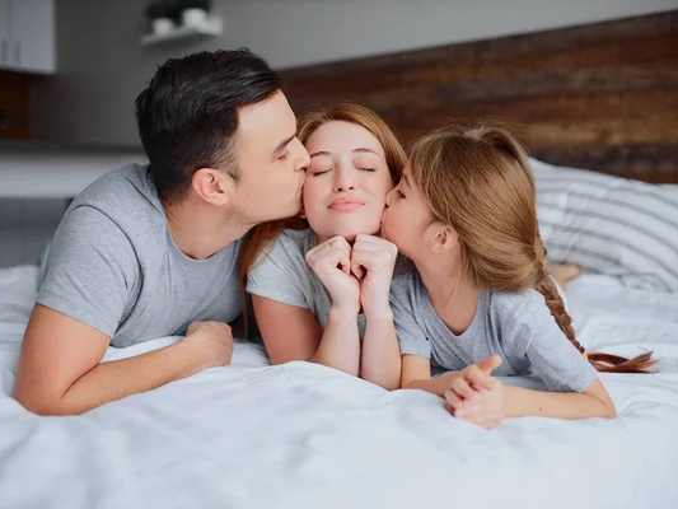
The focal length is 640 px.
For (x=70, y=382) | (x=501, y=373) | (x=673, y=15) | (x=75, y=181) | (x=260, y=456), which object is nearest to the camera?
(x=260, y=456)

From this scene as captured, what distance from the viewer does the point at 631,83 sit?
85.2 inches

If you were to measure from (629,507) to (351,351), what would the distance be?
0.48m

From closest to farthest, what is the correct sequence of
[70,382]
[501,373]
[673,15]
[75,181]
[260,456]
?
1. [260,456]
2. [70,382]
3. [501,373]
4. [673,15]
5. [75,181]

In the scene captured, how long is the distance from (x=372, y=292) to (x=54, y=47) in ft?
15.3

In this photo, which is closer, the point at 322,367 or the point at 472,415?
the point at 472,415

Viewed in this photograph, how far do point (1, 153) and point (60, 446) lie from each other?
2377 mm

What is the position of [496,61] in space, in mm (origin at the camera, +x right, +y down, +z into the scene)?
(610, -746, 2498)

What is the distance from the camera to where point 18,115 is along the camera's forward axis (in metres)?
5.12

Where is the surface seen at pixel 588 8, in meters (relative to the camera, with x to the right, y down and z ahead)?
(0.89, -0.88, 2.31)

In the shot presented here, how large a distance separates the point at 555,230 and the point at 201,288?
3.76 feet

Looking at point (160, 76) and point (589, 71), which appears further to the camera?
point (589, 71)

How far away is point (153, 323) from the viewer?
49.3 inches

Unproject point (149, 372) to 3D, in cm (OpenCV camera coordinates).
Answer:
(-31, 19, 105)

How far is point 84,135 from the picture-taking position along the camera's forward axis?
15.4ft

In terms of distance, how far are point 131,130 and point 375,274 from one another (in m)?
3.65

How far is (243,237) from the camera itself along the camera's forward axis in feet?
4.66

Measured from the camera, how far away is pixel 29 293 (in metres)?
1.76

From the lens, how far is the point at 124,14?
167 inches

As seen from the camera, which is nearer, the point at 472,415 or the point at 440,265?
the point at 472,415

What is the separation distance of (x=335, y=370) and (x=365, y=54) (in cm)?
233

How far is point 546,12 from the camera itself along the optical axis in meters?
2.42

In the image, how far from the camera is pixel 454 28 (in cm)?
270
